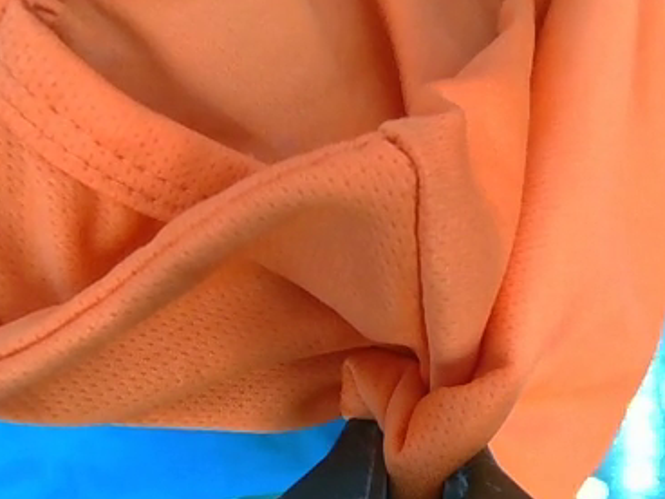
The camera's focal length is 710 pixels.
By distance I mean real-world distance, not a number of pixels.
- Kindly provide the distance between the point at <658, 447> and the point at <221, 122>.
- 24.7 cm
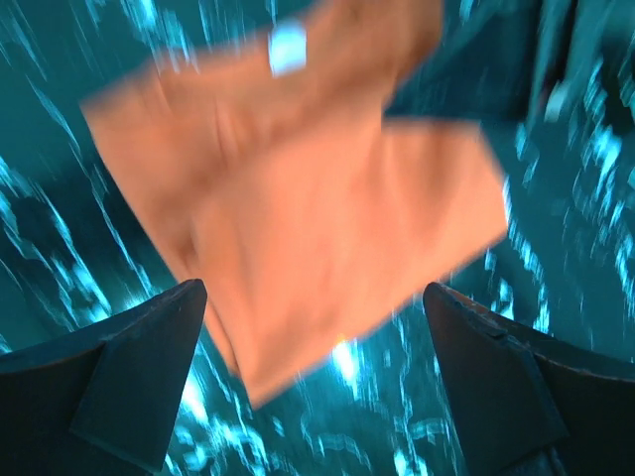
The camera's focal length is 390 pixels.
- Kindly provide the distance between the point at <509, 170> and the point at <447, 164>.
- 9.0 cm
